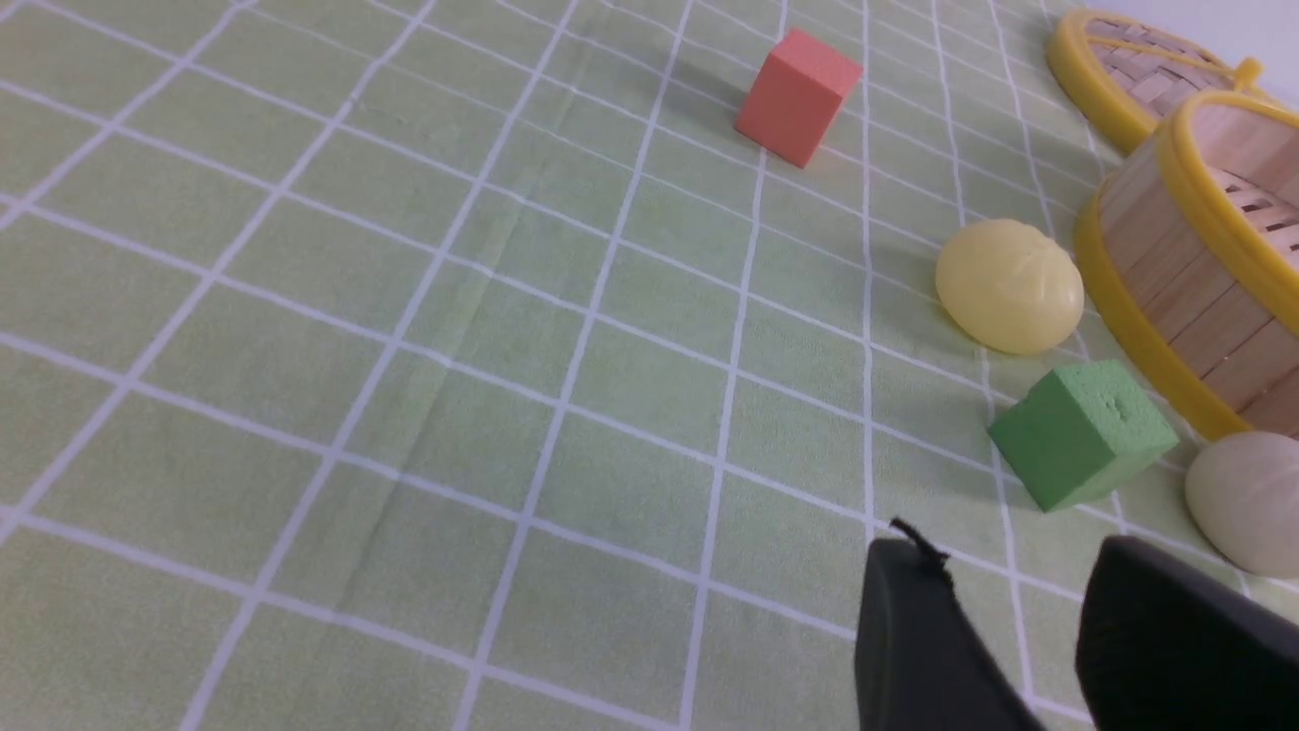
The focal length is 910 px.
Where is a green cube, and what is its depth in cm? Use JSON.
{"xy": [1081, 434], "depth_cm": 28.4}
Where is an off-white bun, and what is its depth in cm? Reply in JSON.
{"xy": [1242, 503], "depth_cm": 30.7}
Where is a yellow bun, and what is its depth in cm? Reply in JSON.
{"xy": [1009, 286], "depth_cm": 32.9}
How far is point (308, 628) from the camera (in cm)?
18.9
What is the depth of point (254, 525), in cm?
19.9
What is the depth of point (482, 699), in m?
0.193
